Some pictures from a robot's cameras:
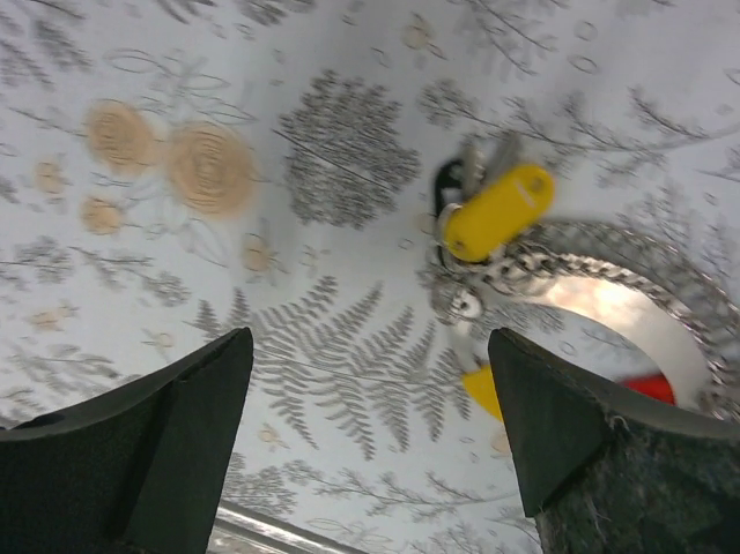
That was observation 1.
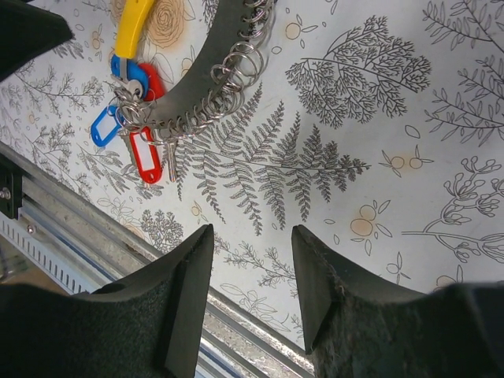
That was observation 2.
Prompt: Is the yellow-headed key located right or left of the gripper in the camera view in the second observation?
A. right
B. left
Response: B

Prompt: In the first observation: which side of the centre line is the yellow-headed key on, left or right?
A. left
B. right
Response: B

